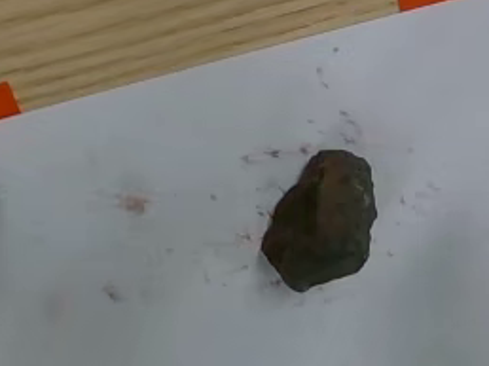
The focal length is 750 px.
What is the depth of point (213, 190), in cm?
16.2
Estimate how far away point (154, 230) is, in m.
0.163
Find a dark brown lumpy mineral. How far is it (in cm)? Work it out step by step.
Pixel: (317, 237)
Edges: (288, 283), (368, 163)
Apparent span = sqrt((368 - 288)**2 + (283 - 163)**2) = 144 px
Real span ~ 3.0 cm
Distance = focal length * real span / apparent span = 750 * 3.0 / 144 = 15.6 cm
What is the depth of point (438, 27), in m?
0.155
